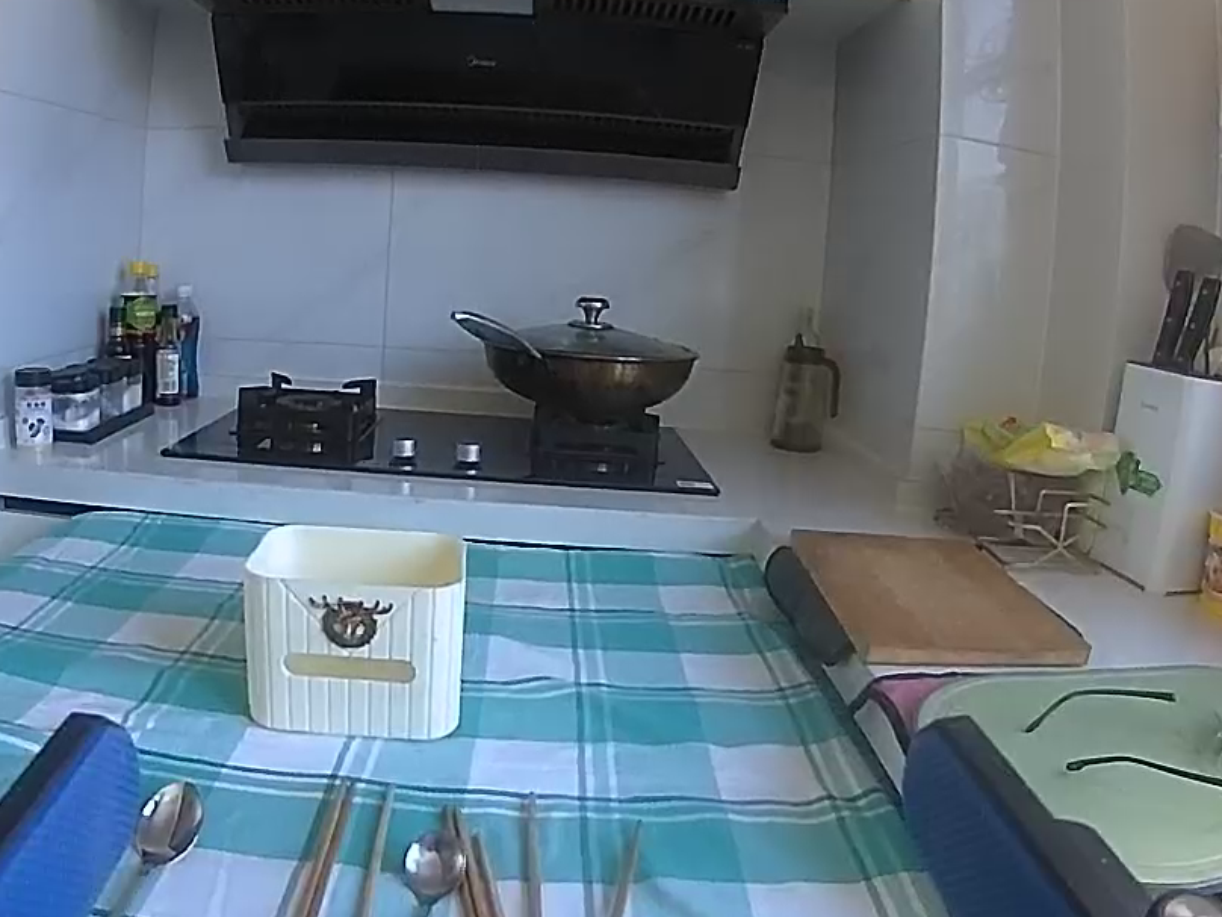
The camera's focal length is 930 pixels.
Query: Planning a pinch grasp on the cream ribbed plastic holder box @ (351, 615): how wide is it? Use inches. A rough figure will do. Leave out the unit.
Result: 6
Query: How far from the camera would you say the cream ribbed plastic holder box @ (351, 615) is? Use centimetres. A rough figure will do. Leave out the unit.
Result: 65
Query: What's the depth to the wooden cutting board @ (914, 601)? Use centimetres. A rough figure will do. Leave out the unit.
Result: 79
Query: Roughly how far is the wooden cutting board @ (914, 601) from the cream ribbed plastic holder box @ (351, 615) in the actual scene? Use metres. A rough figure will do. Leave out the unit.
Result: 0.50
